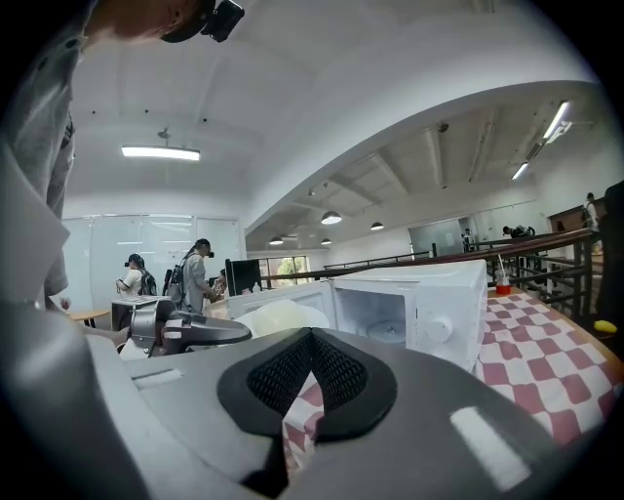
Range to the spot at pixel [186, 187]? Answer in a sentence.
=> The distance from the camera to the spot at pixel [186, 187] is 98 in.
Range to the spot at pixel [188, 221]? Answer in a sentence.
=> The distance from the camera to the spot at pixel [188, 221] is 99 in.
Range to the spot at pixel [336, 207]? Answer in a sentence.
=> The distance from the camera to the spot at pixel [336, 207] is 194 in.
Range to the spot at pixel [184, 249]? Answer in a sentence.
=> The distance from the camera to the spot at pixel [184, 249] is 95 in.
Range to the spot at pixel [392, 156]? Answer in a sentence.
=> The distance from the camera to the spot at pixel [392, 156] is 117 in.
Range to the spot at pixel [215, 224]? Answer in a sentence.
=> The distance from the camera to the spot at pixel [215, 224] is 114 in.
